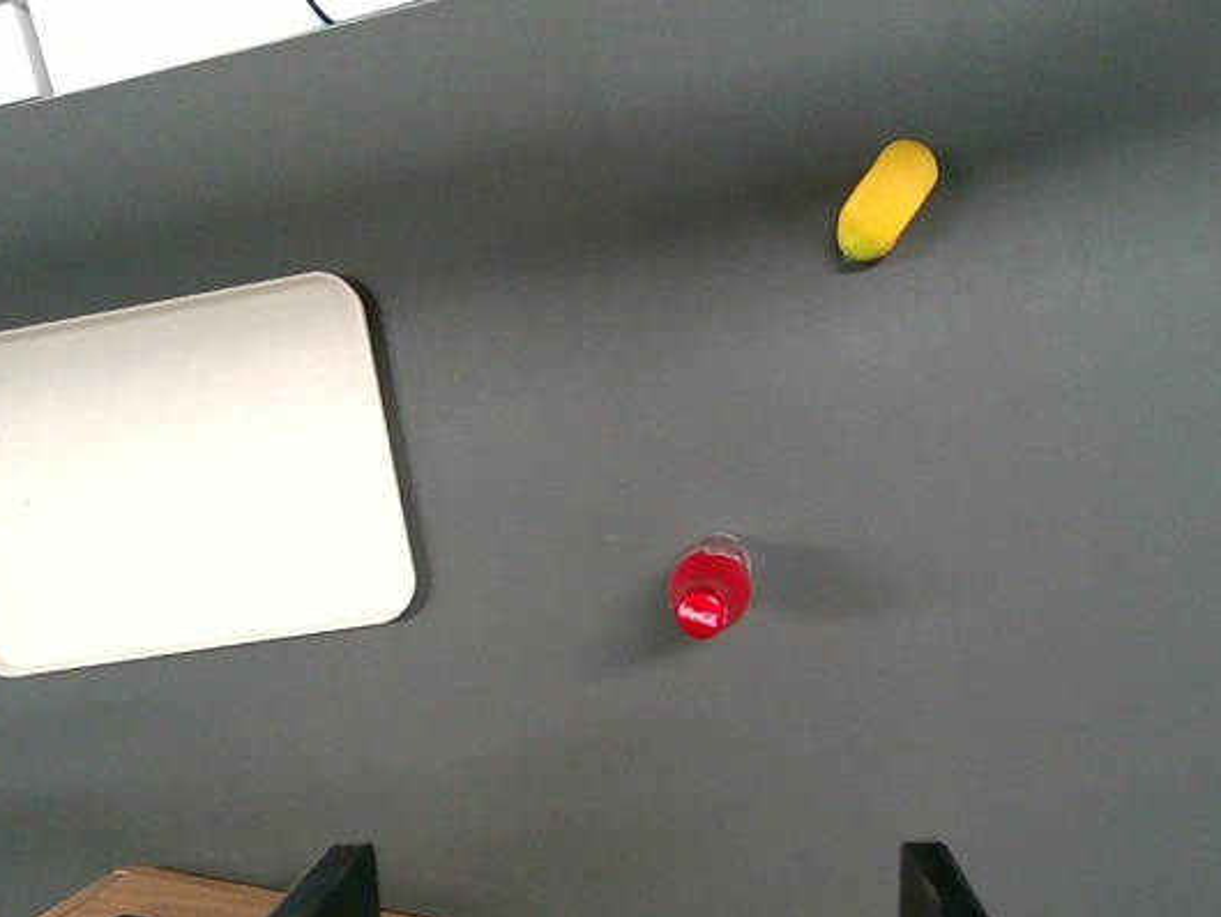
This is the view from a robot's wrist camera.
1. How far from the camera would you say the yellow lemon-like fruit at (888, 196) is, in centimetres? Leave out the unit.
58
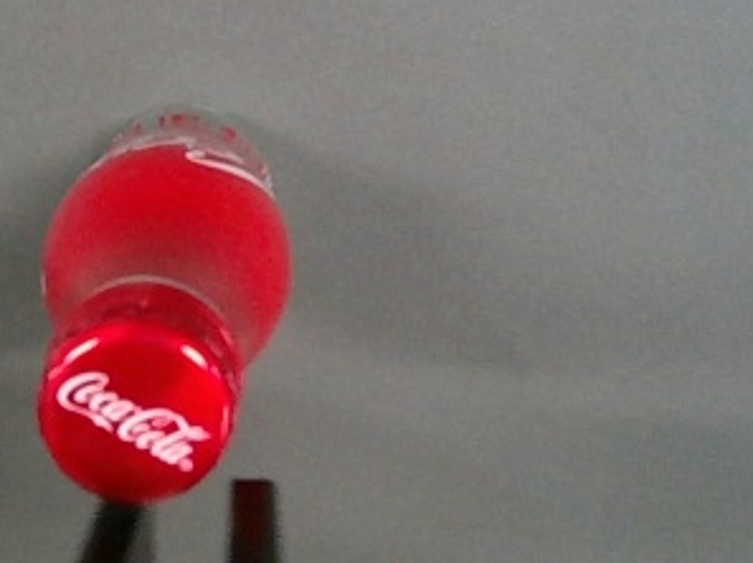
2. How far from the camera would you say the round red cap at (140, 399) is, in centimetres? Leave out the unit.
12
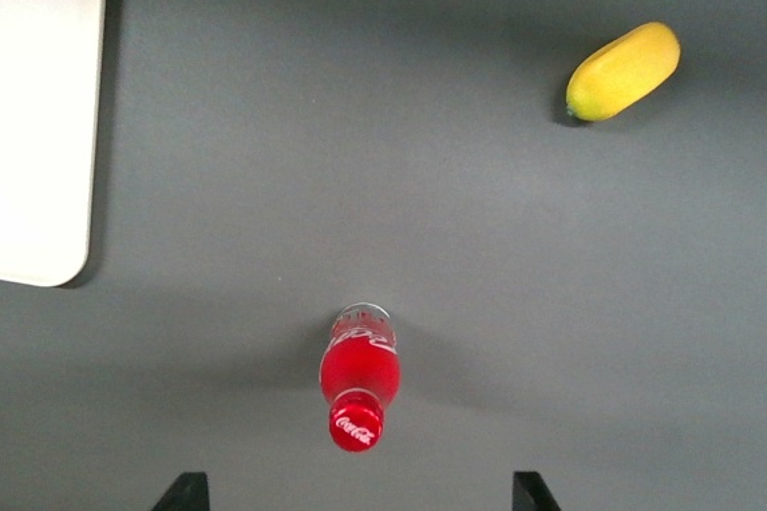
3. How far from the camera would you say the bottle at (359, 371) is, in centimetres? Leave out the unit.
30
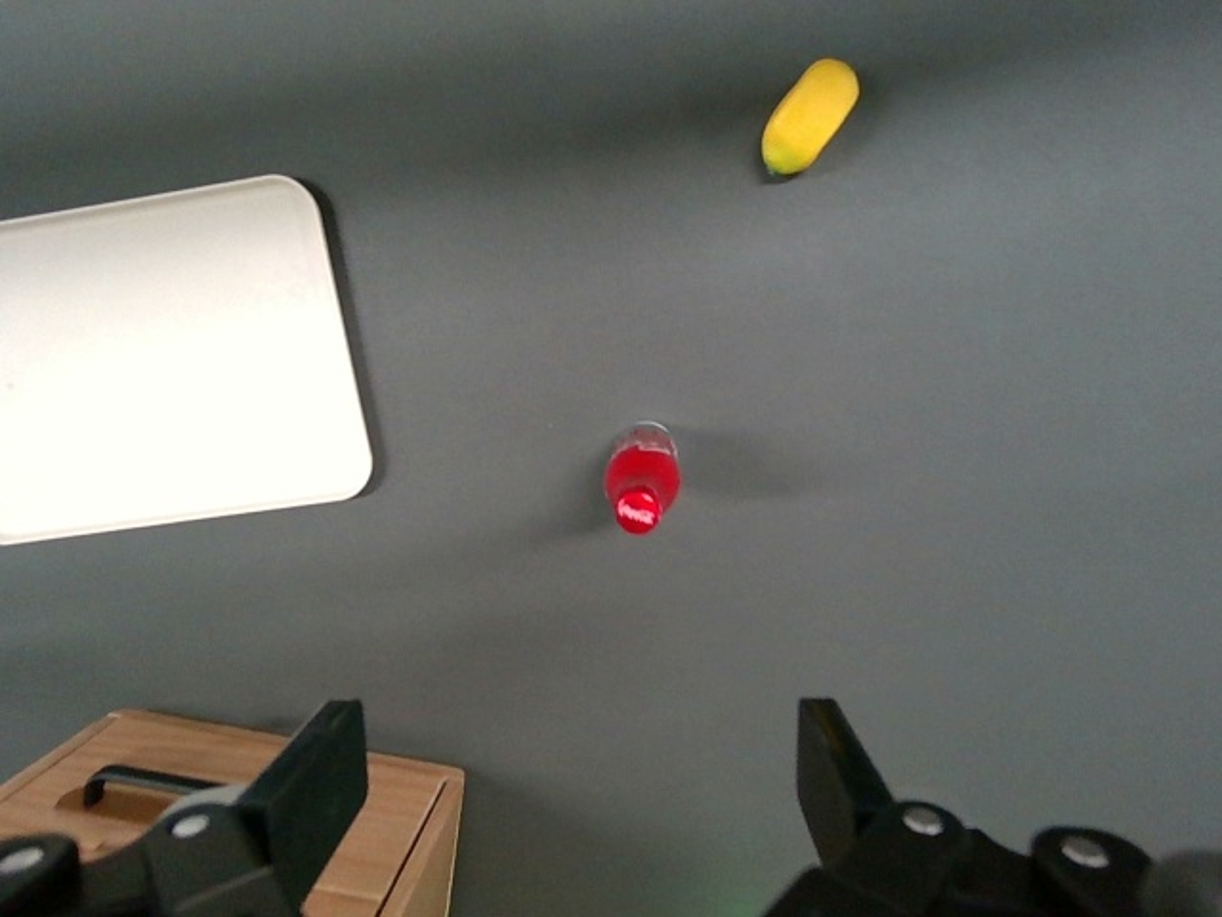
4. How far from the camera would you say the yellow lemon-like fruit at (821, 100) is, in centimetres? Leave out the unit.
51
